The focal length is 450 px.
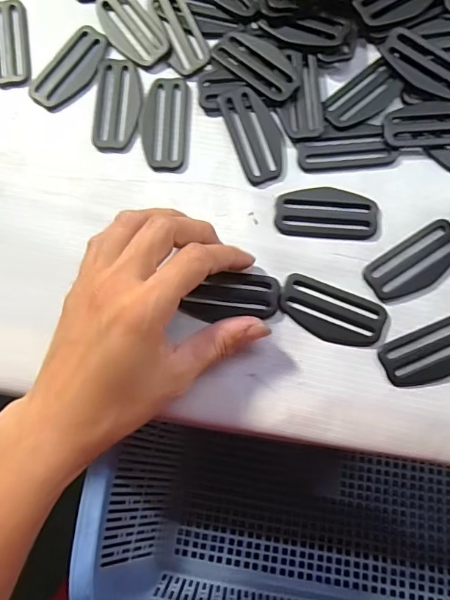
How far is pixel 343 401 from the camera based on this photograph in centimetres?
24.7

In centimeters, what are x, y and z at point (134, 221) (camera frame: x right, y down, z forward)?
(-4.5, -3.9, 22.6)

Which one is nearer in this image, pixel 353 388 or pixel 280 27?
pixel 353 388

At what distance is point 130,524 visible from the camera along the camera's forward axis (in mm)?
364

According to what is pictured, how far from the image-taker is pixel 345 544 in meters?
0.402

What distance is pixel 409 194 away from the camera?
0.262 metres

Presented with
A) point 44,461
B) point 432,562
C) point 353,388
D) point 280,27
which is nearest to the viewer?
point 44,461

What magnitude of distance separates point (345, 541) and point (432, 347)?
0.243 metres

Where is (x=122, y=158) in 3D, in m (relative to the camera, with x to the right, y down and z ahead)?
(-0.062, -0.087, 0.275)

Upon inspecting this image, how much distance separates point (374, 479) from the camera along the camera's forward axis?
1.375ft

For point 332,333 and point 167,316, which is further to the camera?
point 332,333

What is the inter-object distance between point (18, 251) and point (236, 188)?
13.3 centimetres

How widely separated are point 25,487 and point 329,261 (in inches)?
7.50

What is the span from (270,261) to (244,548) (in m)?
0.280

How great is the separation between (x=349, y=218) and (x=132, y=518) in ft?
0.935

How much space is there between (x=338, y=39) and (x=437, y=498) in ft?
1.265

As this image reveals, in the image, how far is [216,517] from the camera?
411mm

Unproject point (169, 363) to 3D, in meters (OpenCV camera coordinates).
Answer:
(-0.026, 0.031, 0.219)

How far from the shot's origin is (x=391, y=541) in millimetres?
400

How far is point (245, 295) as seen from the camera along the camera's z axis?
0.256 metres

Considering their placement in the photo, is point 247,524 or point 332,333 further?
point 247,524

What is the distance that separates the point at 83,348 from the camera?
20.5 cm

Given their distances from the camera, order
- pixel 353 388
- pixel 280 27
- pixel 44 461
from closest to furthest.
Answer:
1. pixel 44 461
2. pixel 353 388
3. pixel 280 27
